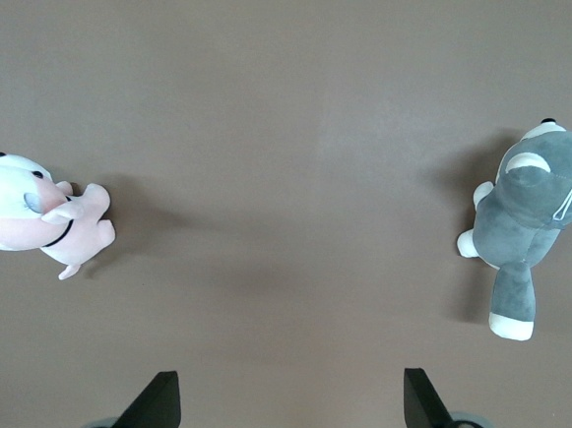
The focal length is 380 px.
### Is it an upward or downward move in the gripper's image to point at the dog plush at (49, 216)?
Up

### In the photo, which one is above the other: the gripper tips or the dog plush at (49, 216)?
The dog plush at (49, 216)

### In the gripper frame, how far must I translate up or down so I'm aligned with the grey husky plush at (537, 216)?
Up 5.2 cm

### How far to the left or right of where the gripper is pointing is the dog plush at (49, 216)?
Left 29.4 cm

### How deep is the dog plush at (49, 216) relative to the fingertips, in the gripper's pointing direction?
Approximately 28.0 cm

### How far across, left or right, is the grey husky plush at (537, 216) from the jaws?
Right 26.4 cm

